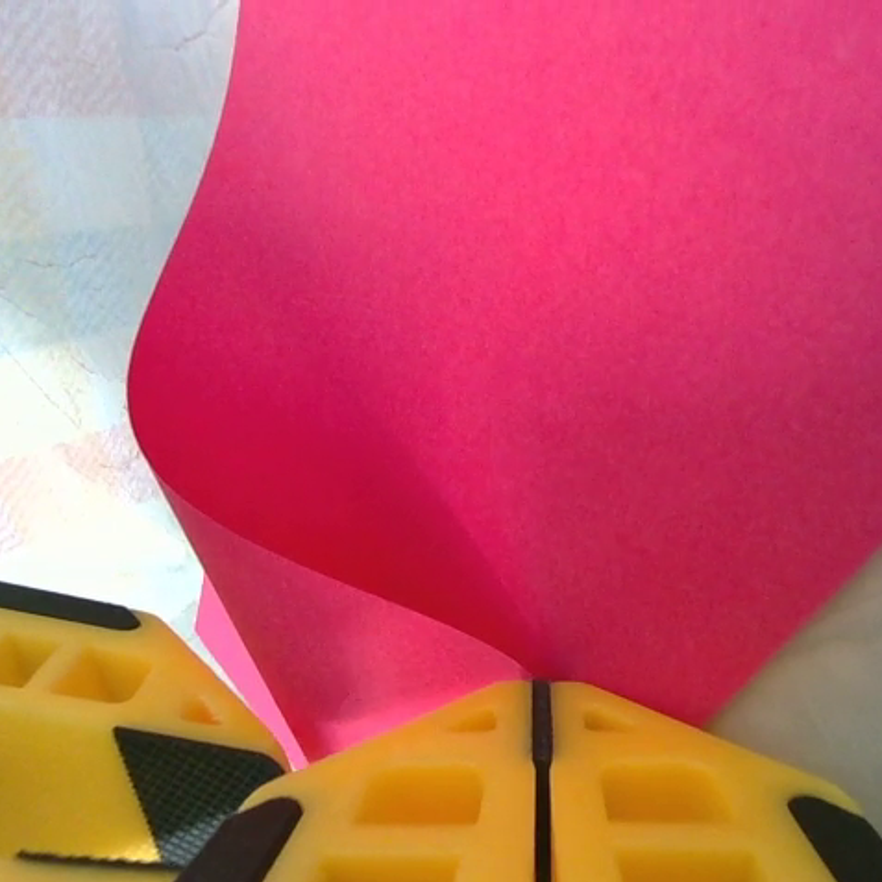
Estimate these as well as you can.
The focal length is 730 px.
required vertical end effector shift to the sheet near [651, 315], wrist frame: Up: 0.05 m
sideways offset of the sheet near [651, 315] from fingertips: Right: 0.01 m
